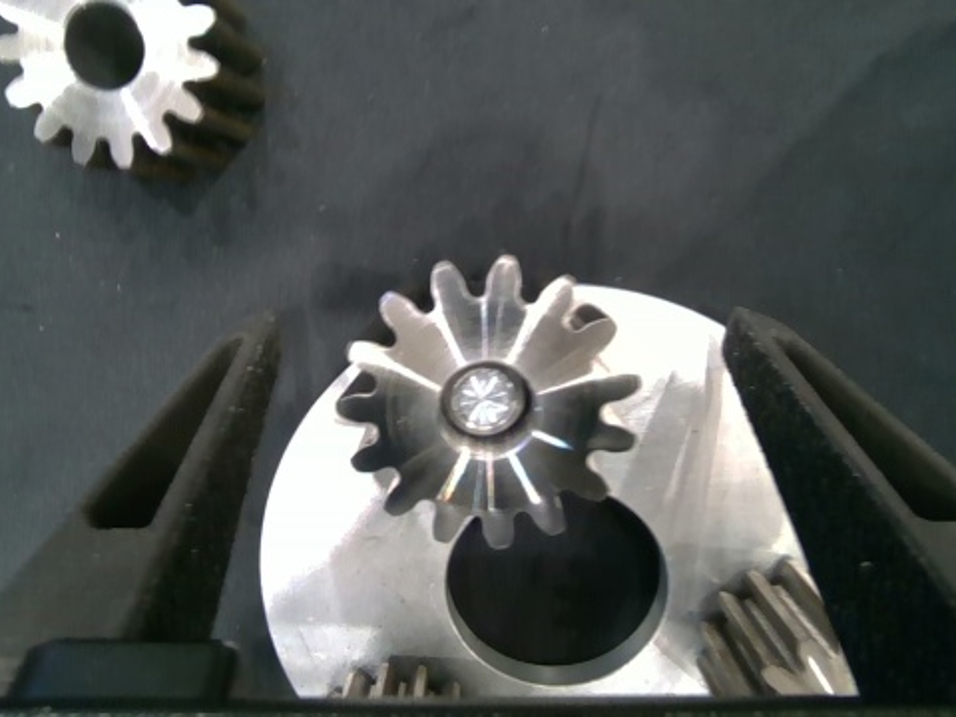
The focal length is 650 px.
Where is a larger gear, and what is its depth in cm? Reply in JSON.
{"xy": [484, 417], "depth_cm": 11.0}
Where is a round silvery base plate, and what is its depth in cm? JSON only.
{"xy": [702, 496], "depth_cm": 13.8}
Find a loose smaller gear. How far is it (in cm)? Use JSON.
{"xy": [118, 74], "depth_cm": 12.0}
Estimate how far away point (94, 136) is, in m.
0.12
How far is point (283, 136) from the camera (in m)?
0.14
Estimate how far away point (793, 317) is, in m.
0.14
